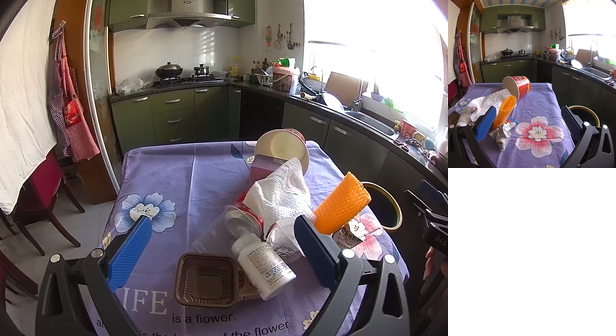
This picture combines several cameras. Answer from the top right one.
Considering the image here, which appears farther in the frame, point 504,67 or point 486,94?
point 504,67

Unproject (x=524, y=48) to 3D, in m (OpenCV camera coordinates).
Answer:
(-0.225, -1.083, 2.264)

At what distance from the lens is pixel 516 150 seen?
5.99 inches

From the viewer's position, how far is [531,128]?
0.23m

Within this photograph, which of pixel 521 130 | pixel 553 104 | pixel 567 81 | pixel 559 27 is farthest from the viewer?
pixel 559 27

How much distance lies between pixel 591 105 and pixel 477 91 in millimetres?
967

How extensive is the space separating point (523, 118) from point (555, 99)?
19.3 cm

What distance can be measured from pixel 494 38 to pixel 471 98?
7.126 ft

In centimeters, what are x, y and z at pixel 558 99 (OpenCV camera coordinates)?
(40.6, 23.1, 116.5)

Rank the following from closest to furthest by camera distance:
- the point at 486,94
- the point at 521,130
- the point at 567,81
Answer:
the point at 521,130 → the point at 486,94 → the point at 567,81

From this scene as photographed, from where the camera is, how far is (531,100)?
1.234 feet

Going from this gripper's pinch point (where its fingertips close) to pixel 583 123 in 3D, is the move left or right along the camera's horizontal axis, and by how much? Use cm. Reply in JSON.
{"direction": "right", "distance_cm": 6.1}

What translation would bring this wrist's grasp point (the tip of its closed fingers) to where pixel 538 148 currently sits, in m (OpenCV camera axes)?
(0.026, 0.131, 0.032)

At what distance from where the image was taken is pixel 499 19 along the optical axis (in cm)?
162.9

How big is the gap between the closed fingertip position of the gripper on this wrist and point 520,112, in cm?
18.7

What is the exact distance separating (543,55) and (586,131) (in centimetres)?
221.5

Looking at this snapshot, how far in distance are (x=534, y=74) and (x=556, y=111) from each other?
171.4 cm

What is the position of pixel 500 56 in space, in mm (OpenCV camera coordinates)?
(-885, -767, 2009)

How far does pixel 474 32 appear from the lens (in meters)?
1.05

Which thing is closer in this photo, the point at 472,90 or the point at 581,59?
the point at 472,90

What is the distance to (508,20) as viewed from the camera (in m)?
1.55

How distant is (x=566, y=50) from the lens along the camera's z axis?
1476 mm

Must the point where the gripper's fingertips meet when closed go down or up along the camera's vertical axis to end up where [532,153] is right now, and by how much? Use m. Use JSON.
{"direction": "down", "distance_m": 0.138}

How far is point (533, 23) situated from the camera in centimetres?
173.1

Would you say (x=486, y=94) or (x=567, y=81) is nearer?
(x=486, y=94)

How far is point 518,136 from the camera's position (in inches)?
7.78

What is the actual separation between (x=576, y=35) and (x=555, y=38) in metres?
0.65
